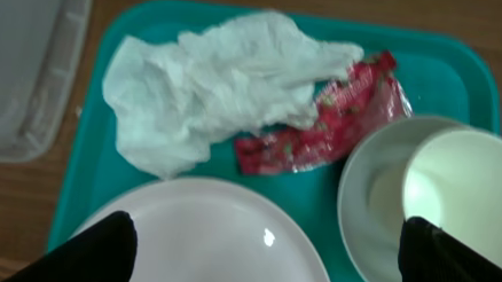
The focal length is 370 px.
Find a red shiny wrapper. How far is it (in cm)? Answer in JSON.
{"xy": [363, 101], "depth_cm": 26.1}
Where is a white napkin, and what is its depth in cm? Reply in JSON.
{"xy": [218, 84], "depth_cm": 24.9}
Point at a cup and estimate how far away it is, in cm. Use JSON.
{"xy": [468, 185], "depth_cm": 19.0}
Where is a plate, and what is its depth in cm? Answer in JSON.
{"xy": [226, 255], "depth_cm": 25.3}
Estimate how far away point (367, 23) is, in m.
0.31
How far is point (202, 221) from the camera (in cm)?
25.6
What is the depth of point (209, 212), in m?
0.26
